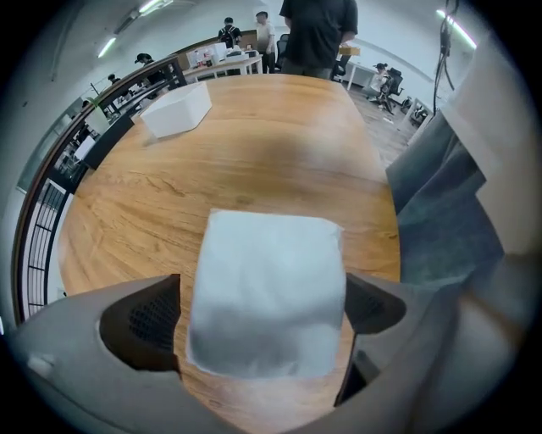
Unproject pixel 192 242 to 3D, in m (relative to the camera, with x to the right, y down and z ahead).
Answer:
(-0.083, 0.031, 0.128)

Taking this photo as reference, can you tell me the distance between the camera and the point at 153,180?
0.166 m

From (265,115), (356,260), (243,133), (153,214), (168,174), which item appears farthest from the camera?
(265,115)

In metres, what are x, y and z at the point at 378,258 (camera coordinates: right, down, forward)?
(0.124, 0.049, 0.114)

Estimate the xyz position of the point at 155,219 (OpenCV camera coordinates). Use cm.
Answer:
(-15.2, 0.7, 14.0)

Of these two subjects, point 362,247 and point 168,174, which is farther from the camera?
point 168,174

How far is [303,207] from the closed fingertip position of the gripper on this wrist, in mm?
76

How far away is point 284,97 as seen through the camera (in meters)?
0.258

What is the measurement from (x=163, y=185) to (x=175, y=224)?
7.7cm

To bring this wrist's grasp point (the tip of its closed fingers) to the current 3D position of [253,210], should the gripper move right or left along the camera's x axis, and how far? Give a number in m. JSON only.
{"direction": "left", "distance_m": 0.024}

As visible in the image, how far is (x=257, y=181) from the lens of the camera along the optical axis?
156mm

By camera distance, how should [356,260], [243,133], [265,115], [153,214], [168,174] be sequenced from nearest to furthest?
[356,260]
[153,214]
[168,174]
[243,133]
[265,115]

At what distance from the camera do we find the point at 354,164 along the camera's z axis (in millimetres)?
165

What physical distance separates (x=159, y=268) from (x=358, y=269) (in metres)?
0.221

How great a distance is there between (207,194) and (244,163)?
0.065 m

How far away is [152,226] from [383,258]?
290 millimetres

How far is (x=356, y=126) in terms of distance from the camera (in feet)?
0.685

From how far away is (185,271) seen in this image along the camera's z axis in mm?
116

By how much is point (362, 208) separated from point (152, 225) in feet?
0.894

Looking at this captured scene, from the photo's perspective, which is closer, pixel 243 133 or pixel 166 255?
pixel 166 255

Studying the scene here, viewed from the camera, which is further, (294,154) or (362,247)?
(294,154)

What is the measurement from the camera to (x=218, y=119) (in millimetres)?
223

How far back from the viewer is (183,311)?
9.9cm

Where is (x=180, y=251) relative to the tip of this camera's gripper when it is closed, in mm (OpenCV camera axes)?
(-106, -13, 14)

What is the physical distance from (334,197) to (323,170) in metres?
0.043

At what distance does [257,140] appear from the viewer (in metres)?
0.188
